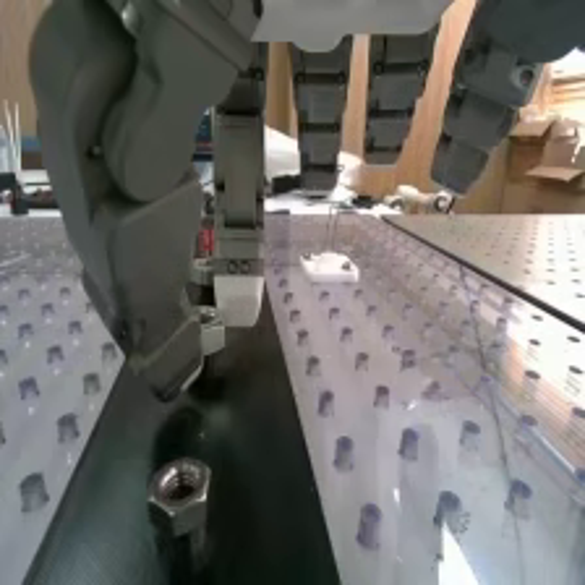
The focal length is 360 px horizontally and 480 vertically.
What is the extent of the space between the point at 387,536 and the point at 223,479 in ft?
0.154

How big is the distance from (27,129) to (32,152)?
209 millimetres

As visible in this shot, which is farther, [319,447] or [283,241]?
[283,241]

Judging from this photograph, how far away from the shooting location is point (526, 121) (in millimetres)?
2794

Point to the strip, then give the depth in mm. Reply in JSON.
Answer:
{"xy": [267, 450], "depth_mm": 110}

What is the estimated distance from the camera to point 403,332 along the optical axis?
0.199 meters

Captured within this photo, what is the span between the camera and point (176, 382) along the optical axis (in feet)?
0.383

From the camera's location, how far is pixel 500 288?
262 millimetres

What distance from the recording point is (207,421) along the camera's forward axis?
120mm

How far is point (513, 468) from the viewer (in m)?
0.118

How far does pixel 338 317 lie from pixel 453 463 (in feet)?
0.340

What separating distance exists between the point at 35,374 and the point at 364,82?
264.4 cm

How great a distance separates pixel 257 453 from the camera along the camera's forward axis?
10.9cm

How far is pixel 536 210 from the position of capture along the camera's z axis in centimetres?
273.2

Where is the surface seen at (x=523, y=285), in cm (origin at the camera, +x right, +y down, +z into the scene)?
(17.5, -0.3, 27.3)

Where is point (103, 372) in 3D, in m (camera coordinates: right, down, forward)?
(-0.088, 0.028, 0.161)

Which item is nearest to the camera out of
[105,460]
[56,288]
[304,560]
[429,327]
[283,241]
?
[304,560]

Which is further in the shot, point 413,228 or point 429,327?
point 413,228
